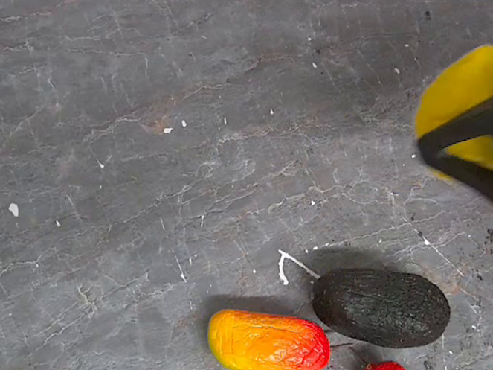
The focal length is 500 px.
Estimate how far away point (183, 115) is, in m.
0.400
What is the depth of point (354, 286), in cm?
33.4
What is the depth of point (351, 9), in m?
0.439
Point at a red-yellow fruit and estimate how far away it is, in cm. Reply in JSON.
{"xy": [259, 343], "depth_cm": 32.8}
